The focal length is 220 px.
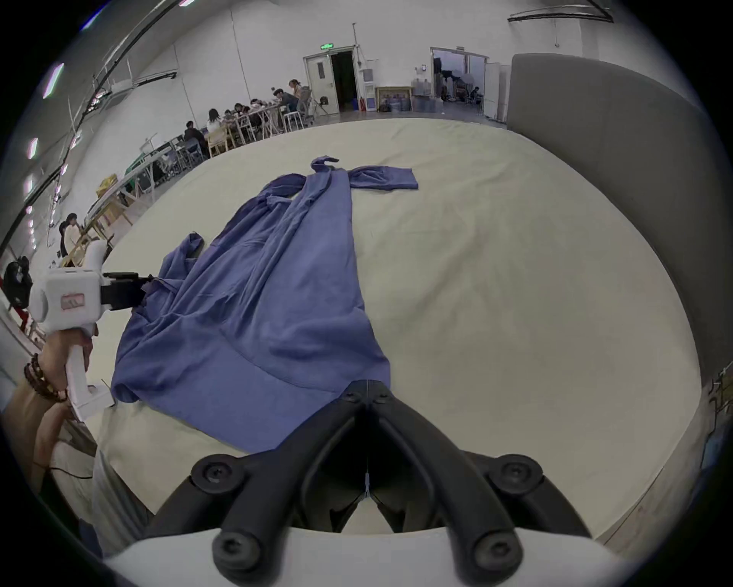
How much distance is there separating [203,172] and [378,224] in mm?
1101

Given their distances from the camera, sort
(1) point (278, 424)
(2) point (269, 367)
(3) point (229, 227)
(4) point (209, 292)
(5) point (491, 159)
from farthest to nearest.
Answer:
(5) point (491, 159) > (3) point (229, 227) > (4) point (209, 292) > (2) point (269, 367) > (1) point (278, 424)

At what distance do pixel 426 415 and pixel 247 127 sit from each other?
20.235 ft

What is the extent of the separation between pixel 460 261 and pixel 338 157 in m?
0.449

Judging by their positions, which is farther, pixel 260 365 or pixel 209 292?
pixel 209 292

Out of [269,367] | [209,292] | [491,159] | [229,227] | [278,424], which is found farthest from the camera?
[491,159]

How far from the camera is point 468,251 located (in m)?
0.241

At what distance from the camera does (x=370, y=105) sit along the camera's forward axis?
15.424ft

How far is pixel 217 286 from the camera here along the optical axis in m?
0.238

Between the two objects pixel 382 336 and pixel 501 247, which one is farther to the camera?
pixel 501 247

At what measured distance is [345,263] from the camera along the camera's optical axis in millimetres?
238

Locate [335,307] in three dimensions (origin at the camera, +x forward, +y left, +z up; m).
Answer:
(0.205, 0.029, -0.012)

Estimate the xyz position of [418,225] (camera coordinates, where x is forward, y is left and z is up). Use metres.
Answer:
(0.276, -0.070, 0.091)

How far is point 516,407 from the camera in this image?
13.5 cm

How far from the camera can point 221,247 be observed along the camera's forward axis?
0.925 ft

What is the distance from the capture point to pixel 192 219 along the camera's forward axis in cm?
41.0

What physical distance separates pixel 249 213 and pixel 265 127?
5572 mm

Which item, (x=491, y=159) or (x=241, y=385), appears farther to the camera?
(x=491, y=159)

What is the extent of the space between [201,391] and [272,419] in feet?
0.284

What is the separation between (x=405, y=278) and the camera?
0.224 m

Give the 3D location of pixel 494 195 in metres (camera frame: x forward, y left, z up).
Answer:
(0.322, -0.231, 0.176)

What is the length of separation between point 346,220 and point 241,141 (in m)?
6.055

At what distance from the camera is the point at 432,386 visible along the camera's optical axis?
6.16 inches
